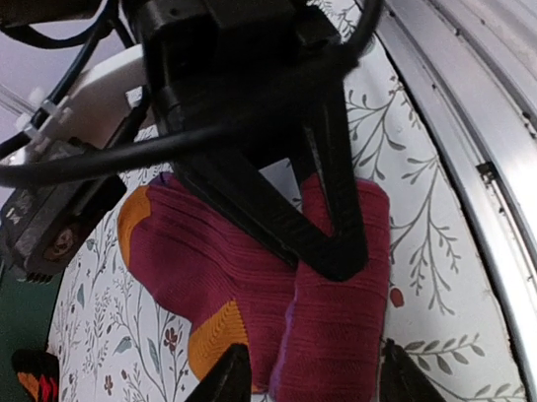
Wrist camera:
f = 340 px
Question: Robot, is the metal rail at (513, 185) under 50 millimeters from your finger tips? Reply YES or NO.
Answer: NO.

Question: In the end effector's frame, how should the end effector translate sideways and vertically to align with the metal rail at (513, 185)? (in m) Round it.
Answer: Right: 0.08 meters and up: 0.04 meters.

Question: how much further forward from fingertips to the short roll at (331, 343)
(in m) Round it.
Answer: 0.01 meters.

